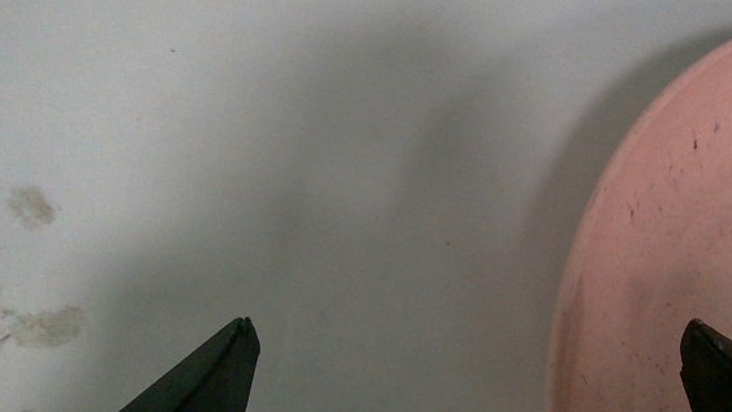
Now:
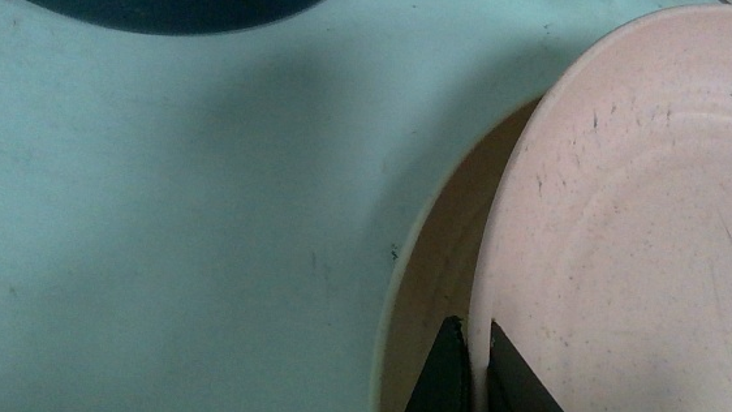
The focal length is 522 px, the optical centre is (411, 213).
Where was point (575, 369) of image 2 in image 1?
out of view
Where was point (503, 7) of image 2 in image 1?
out of view
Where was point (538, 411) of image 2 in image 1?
on the gripper
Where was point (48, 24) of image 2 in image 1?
out of view
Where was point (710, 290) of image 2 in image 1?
out of view
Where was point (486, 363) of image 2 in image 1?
on the gripper
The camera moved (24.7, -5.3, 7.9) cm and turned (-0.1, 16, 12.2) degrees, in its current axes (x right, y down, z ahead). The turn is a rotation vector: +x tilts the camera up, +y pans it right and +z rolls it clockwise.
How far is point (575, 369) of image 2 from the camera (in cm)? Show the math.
Same point in image 1: out of view, so can't triangulate
Depth by eye: about 12.6 cm
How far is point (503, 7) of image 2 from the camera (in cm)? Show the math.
Same point in image 1: out of view, so can't triangulate
Depth by eye: about 21.5 cm
